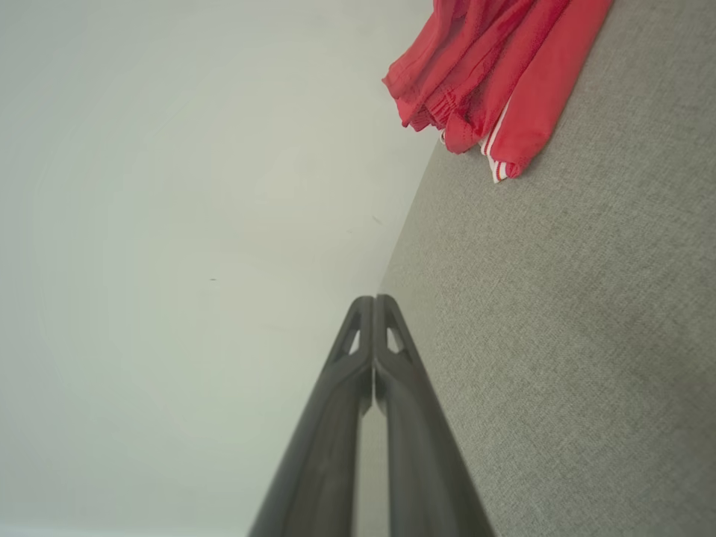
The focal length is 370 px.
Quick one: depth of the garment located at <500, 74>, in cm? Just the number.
24.8
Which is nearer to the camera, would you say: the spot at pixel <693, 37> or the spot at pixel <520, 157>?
spot at pixel <693, 37>
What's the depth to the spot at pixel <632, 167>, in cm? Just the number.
16.3
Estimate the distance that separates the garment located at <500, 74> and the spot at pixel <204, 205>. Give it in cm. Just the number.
49.7
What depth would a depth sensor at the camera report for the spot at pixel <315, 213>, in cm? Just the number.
62.3
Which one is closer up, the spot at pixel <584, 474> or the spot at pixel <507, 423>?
spot at pixel <584, 474>
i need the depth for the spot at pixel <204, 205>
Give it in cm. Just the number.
61.1
